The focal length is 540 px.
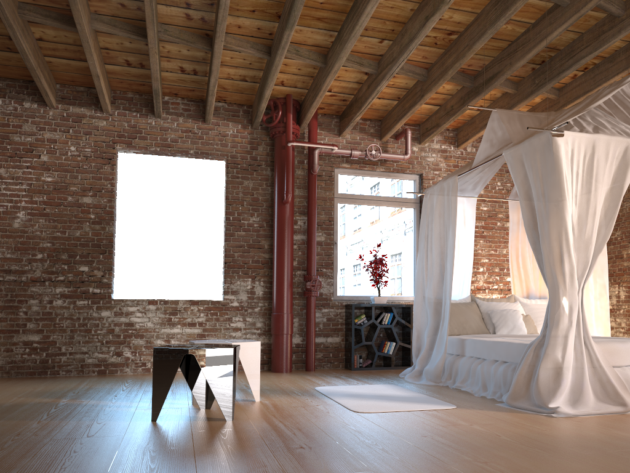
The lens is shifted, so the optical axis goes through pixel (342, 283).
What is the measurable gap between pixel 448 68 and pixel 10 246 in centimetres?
516

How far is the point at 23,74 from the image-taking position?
6086 mm

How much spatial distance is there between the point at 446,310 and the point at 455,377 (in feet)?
2.22

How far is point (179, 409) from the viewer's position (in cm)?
402

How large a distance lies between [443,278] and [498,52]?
8.05 feet

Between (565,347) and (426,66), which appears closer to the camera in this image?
(565,347)

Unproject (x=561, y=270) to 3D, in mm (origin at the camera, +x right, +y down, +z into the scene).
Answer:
(1636, -95, 4048)

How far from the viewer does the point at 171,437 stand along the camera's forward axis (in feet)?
10.2

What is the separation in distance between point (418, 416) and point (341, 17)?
369cm

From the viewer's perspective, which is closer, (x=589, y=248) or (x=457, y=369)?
(x=589, y=248)

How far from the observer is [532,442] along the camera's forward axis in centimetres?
303

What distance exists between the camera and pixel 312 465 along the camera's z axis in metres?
2.56

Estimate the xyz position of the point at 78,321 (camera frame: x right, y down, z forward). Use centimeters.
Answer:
(-304, 44, 625)

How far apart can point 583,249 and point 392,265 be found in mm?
3593

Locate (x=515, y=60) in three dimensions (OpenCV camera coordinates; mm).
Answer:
(1736, -2250, 5470)

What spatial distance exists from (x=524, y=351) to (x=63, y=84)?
19.2 ft

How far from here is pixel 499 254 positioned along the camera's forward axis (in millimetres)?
7912

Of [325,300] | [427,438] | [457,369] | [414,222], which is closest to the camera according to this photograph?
[427,438]

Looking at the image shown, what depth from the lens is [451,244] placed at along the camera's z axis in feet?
17.9

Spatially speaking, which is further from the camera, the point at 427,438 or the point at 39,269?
the point at 39,269

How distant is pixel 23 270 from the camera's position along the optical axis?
20.1 ft

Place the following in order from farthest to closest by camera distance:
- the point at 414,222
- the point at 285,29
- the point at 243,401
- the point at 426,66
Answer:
the point at 414,222 > the point at 426,66 > the point at 285,29 > the point at 243,401

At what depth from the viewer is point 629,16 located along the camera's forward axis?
4.83 m
